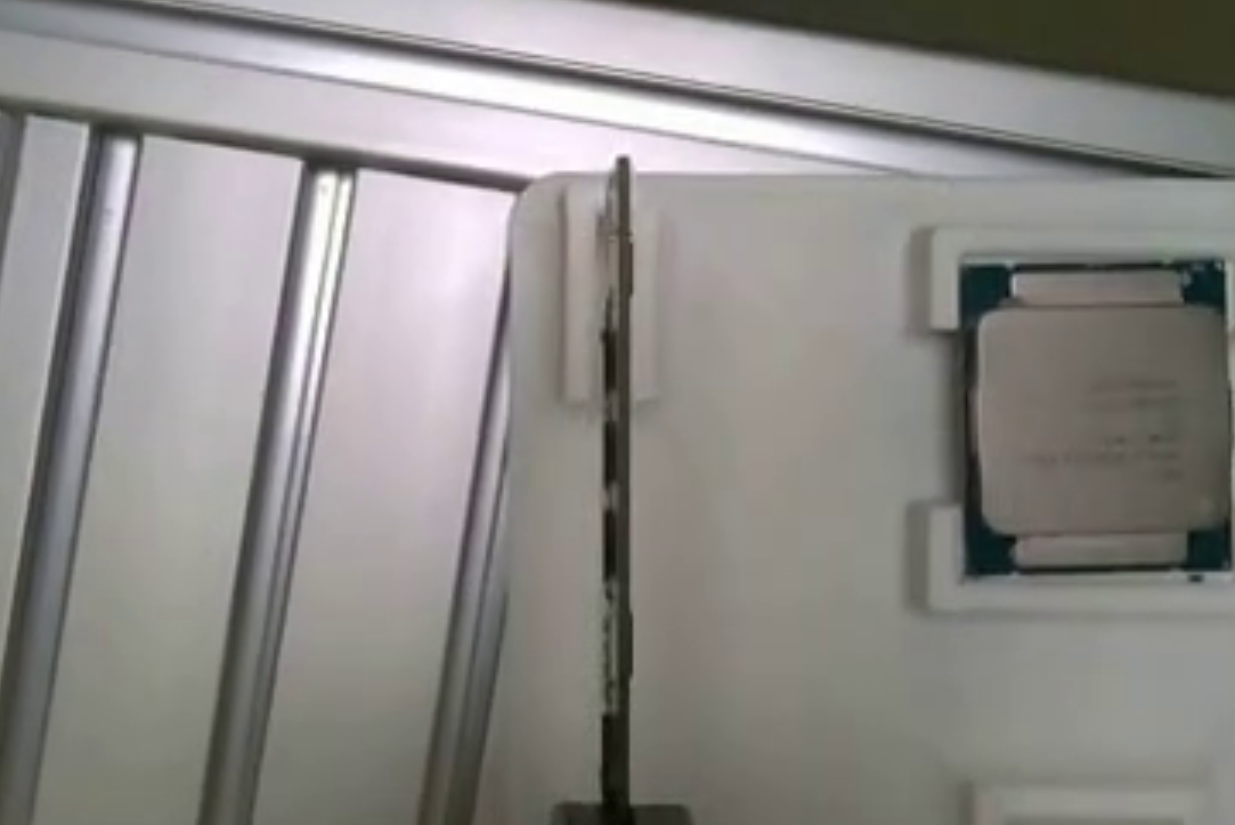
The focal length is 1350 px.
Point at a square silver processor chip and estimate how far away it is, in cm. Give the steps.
Pixel: (1099, 426)
Opposite edges: (1101, 299), (1101, 566)
Apparent size = 566 - 299 = 267 px
True size: about 4.5 cm
Depth = focal length * true size / apparent size = 1350 * 4.5 / 267 = 22.8 cm
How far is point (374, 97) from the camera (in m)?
0.247
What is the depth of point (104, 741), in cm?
24.4
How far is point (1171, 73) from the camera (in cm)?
108.6
